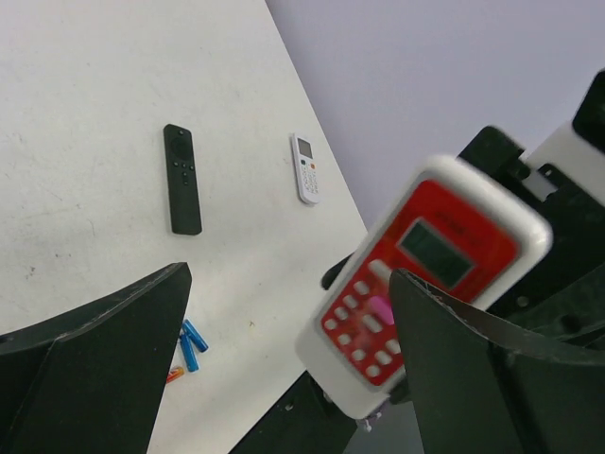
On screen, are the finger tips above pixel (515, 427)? Yes.
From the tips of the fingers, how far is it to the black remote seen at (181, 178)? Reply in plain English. Straight-line range from the fingertips to the black remote seen at (181, 178): 37 centimetres.
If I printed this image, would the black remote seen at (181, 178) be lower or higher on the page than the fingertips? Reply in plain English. The black remote seen at (181, 178) is higher in the image.
